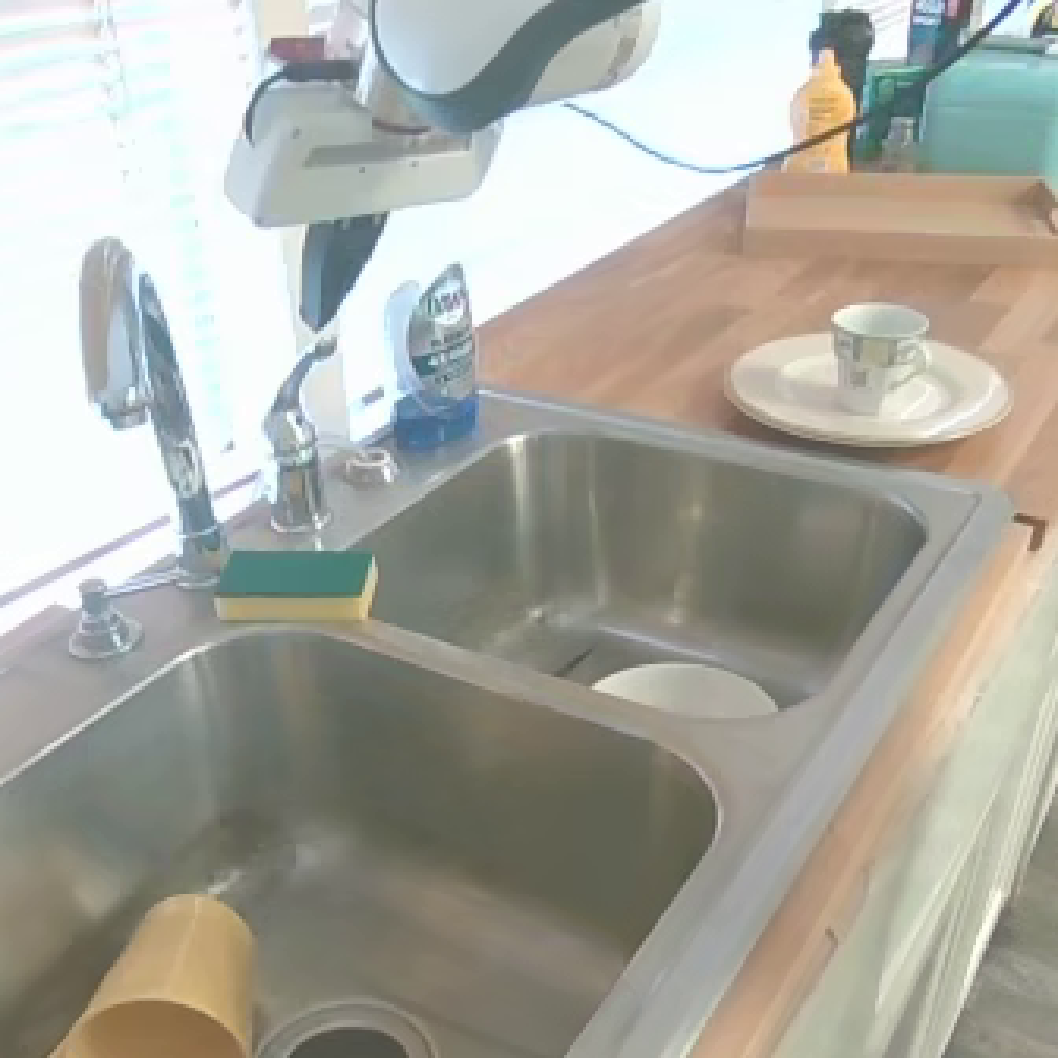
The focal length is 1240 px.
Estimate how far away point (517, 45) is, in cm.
57.5
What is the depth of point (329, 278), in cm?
83.1
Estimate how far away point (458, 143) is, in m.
0.815
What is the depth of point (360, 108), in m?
0.731
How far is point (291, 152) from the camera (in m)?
0.714
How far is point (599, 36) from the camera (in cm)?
63.2
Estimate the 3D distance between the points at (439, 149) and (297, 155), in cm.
12.1
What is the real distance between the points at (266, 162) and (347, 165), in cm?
6.3
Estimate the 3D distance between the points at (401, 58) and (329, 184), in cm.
17.0
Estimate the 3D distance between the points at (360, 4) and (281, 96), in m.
0.066
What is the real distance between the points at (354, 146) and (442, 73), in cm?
17.4
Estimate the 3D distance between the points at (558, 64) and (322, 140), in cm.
17.8
